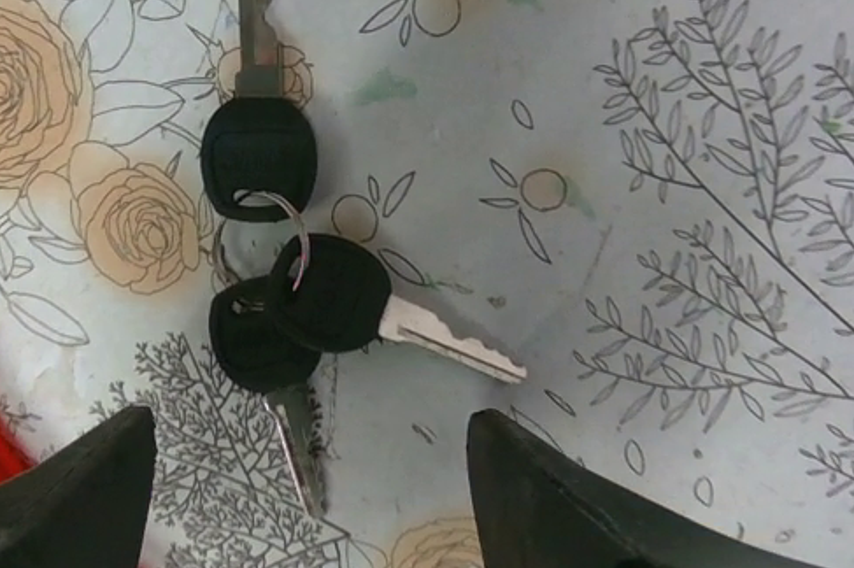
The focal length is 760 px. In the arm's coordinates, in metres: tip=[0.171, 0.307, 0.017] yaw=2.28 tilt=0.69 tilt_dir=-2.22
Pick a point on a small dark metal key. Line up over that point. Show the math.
Small dark metal key: pixel (267, 365)
Going straight down, the gripper lands at: (320, 408)
Gap right in the image ≈ -0.010 m
Gap up in the image ≈ 0.011 m
Image right, in the arm's axes = (cos(yaw), sin(yaw)) = (cos(2.28), sin(2.28)) = (-0.651, 0.759)
Image up, in the arm's axes = (-sin(yaw), cos(yaw)) = (-0.759, -0.651)
Move = gap right * image right + gap up * image up = -0.010 * (-0.651, 0.759) + 0.011 * (-0.759, -0.651) = (-0.002, -0.015) m
Target = tip + move = (0.171, 0.307) + (-0.002, -0.015) = (0.169, 0.292) m
Length of the move = sqrt((-0.002)^2 + (-0.015)^2) = 0.015 m
Lined up before moving (within 0.02 m)? 0.015 < 0.02, so yes
